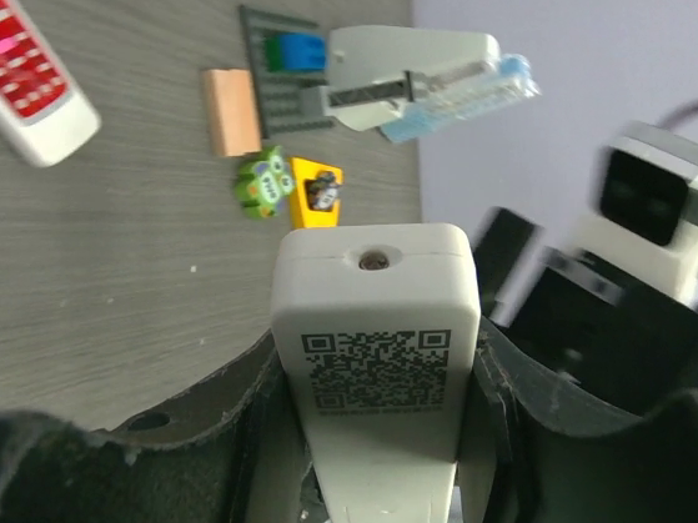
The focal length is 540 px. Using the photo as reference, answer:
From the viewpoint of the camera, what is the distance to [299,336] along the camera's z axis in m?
0.097

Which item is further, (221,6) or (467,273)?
(221,6)

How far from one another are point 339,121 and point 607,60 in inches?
17.71

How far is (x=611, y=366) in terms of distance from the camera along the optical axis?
8.44 inches

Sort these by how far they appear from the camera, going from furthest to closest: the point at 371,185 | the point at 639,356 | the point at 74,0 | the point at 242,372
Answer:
the point at 371,185, the point at 74,0, the point at 639,356, the point at 242,372

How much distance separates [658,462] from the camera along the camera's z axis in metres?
0.039

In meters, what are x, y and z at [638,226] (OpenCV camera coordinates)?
(0.127, -0.015, 0.225)

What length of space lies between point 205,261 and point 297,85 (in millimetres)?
228

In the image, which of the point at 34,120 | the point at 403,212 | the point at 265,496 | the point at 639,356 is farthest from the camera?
the point at 403,212

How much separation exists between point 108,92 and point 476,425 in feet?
1.283

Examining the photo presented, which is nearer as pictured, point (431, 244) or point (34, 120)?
point (431, 244)

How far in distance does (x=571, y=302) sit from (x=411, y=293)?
0.171 m

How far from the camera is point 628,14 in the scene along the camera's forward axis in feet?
2.547

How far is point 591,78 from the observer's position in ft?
2.645

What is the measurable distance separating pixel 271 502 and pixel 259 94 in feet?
1.644

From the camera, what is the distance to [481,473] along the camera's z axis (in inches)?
3.57

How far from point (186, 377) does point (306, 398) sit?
373mm

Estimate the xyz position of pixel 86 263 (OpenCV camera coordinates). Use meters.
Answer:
(-0.177, 0.001, 0.383)

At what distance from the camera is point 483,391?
0.287 ft

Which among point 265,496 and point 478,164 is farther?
point 478,164

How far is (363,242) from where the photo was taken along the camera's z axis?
3.93 inches

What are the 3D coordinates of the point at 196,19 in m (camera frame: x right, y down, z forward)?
(-0.131, -0.210, 0.474)

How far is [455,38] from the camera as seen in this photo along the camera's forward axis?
594 millimetres
